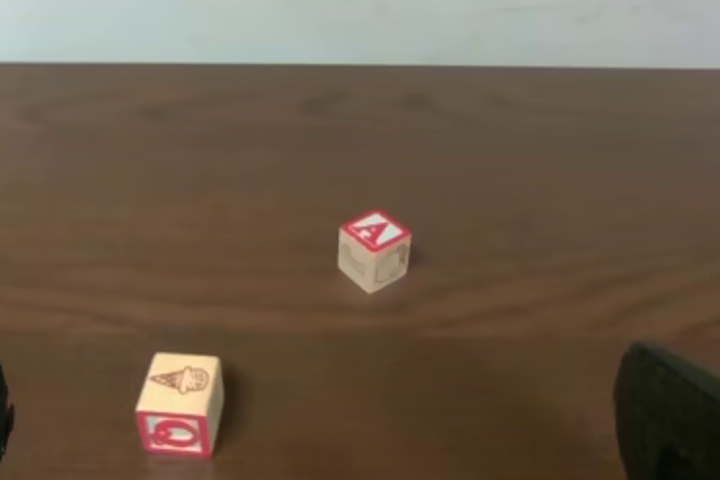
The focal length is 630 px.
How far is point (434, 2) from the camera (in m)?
0.605
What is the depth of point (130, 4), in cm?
60.5
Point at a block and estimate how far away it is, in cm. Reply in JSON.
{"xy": [180, 397], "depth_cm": 25.8}
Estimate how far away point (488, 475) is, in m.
0.263
